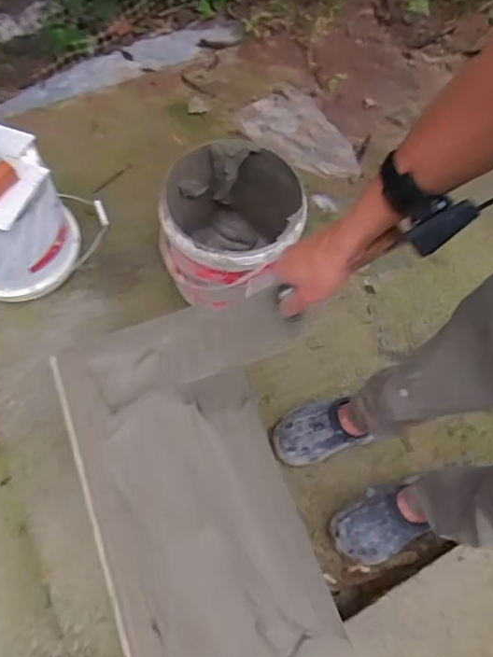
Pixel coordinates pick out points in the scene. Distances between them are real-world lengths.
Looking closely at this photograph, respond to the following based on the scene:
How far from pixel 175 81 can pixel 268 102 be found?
0.315 meters

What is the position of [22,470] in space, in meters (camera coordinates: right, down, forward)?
(-0.504, 0.309, 1.227)

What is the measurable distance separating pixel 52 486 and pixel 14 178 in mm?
675

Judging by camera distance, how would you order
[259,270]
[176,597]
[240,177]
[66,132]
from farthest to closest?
[66,132], [240,177], [259,270], [176,597]

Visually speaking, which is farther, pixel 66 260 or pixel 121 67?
pixel 121 67

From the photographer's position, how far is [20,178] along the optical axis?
109.0cm

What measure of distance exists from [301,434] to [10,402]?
27.11 inches

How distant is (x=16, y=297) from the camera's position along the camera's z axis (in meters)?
1.325

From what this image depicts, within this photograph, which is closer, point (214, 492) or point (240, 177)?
point (214, 492)

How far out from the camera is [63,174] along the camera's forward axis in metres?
1.464

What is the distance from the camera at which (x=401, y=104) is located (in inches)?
68.24

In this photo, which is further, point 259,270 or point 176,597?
point 259,270

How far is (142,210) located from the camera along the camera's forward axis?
1537 mm

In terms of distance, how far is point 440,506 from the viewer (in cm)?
111.4

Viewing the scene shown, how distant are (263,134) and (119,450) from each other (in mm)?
1124

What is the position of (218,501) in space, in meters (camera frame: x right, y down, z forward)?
(-0.044, 0.258, 0.862)

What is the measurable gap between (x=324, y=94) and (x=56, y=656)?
168.2 cm

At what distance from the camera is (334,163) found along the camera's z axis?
1587mm

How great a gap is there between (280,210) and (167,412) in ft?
1.800

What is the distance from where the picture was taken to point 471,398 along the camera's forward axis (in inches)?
33.44

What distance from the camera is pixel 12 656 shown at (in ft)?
4.038

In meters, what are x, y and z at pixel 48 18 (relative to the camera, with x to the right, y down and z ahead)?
(-0.702, -1.104, 1.742)

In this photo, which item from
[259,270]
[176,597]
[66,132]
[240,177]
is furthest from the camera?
[66,132]
